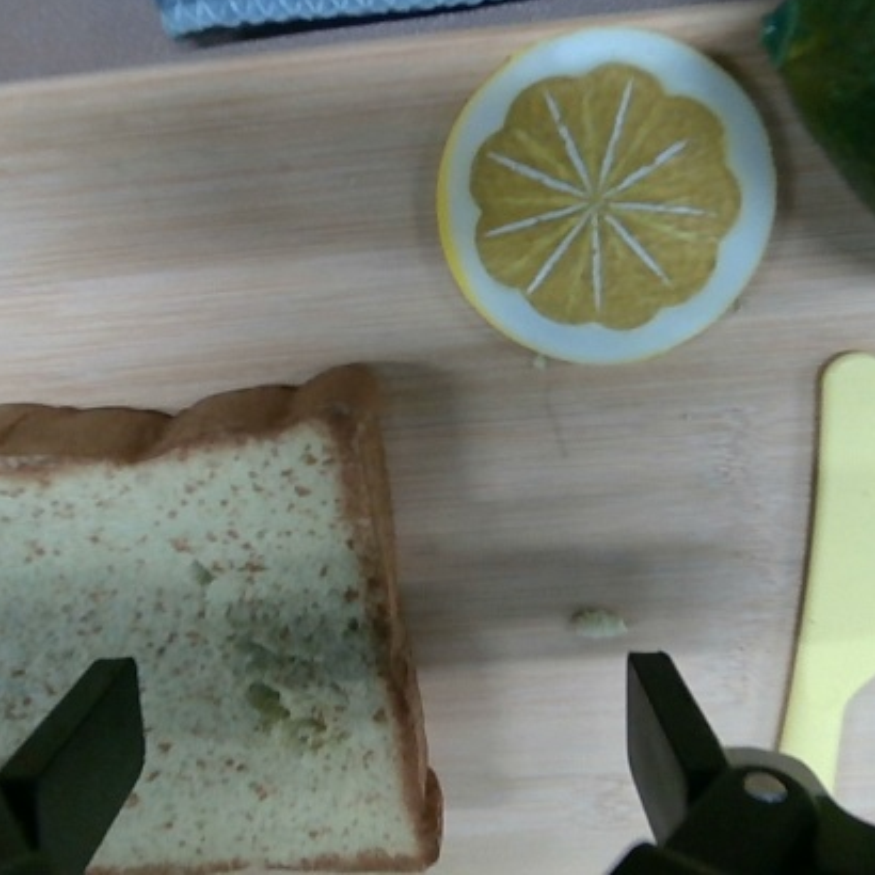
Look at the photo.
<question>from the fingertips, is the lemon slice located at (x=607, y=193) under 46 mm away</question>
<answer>No.</answer>
